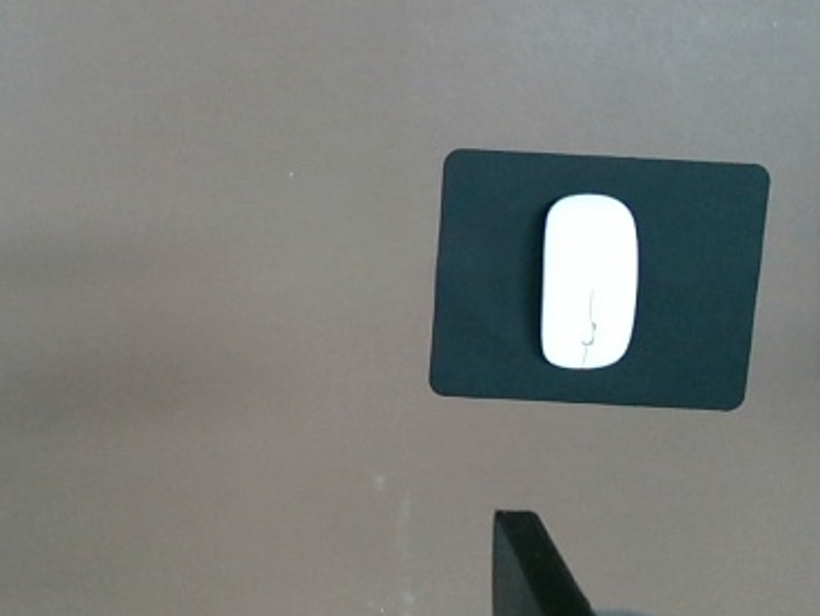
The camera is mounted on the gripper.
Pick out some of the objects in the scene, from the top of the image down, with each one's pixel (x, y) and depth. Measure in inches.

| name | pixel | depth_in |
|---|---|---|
| black mouse pad | [701, 224] | 21.6 |
| white computer mouse | [590, 262] | 21.0 |

